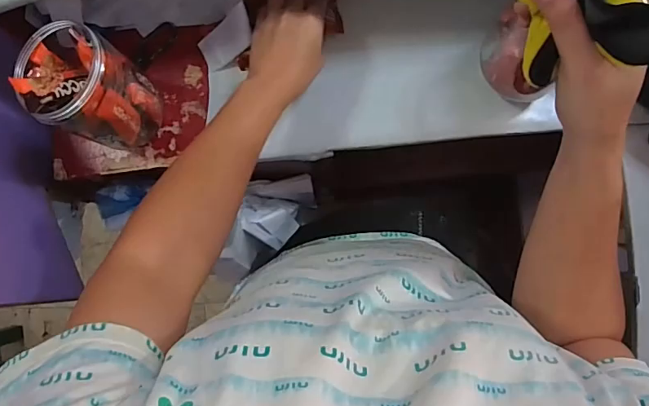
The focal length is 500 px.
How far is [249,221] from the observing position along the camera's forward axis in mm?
692

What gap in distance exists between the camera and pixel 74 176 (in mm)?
574

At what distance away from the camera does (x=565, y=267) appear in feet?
1.06

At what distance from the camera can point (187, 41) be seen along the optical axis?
1.872 ft

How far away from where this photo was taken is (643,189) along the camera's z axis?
0.53 meters

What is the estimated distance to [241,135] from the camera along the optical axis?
43.3cm

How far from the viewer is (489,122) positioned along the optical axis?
1.782 feet

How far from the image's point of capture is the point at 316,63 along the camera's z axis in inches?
19.34

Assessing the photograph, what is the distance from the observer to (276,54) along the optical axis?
47.0cm
